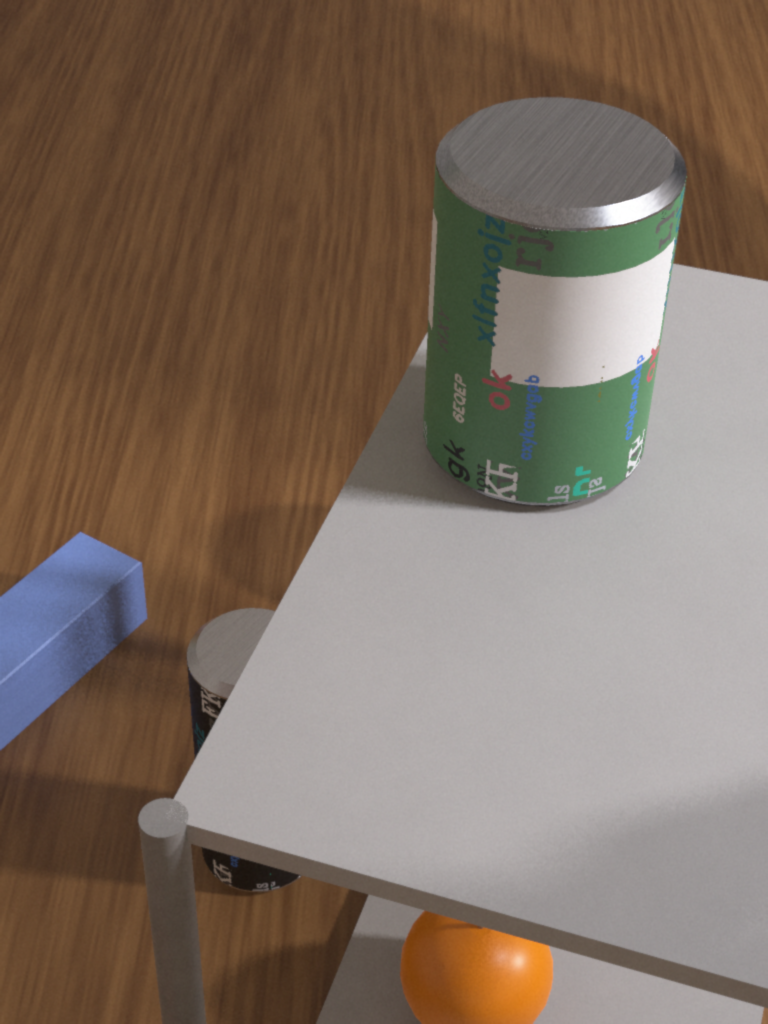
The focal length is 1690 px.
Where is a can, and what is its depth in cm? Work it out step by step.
Position in the image: (548, 296)
Edges: (509, 502), (571, 98)
Apparent size = sqrt((571 - 509)^2 + (502 - 98)^2) = 409 px
True size ≈ 12.7 cm
Distance = focal length * true size / apparent size = 1690 * 12.7 / 409 = 52.5 cm
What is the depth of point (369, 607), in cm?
50.6
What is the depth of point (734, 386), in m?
0.59
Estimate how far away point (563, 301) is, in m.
0.49
